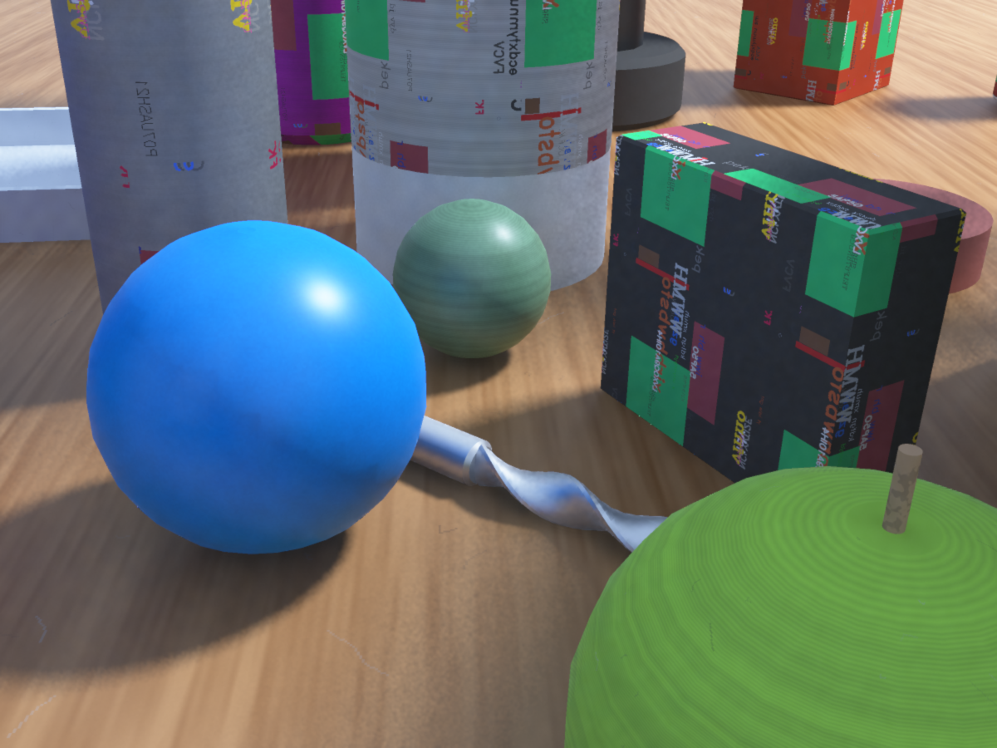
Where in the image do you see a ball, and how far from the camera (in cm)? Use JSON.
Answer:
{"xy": [472, 278], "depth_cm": 28.0}

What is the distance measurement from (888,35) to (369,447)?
0.53 m

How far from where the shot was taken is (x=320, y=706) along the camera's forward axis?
7.30 inches

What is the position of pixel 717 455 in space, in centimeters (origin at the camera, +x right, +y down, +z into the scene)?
(5.1, 1.9, 25.2)

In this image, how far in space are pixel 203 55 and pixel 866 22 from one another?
44.7cm

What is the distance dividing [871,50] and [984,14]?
36.9cm

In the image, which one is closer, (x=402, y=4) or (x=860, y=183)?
(x=860, y=183)

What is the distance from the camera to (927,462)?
260mm

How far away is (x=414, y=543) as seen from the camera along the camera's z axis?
22.8 centimetres

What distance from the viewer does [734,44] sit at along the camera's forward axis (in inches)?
29.89

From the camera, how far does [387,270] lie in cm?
35.5

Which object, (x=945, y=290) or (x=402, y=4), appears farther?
(x=402, y=4)

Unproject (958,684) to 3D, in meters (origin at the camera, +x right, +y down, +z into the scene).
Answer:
(0.045, 0.030, 0.105)

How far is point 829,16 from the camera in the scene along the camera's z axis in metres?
0.58

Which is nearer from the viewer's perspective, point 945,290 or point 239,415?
point 239,415

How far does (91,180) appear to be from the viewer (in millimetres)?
273

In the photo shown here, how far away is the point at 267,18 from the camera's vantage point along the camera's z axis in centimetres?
27.1

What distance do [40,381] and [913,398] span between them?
22.1 centimetres
